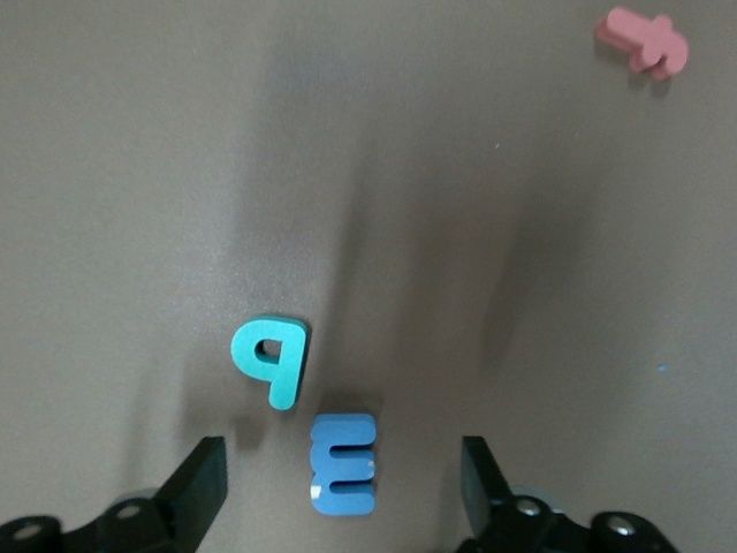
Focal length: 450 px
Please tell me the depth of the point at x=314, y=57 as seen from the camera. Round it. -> 0.16 m
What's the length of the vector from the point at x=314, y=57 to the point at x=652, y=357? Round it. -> 0.17 m
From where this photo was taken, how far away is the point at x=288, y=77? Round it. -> 0.16 m
